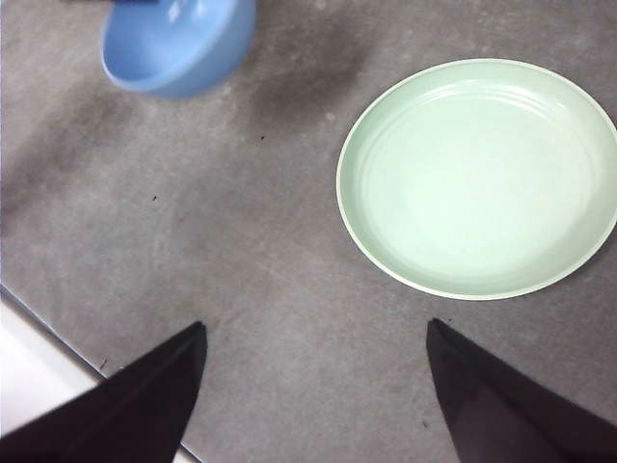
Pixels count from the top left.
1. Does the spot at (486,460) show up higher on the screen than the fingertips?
no
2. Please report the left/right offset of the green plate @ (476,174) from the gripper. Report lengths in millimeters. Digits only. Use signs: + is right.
124
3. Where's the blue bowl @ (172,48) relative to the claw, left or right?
left
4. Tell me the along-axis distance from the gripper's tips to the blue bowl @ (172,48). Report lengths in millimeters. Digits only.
330
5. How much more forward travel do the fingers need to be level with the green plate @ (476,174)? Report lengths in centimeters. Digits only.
22.5
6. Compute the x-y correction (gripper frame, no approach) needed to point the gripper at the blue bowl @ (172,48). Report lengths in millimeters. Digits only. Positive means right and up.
(-132, 82)
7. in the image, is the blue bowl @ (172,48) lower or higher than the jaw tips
higher
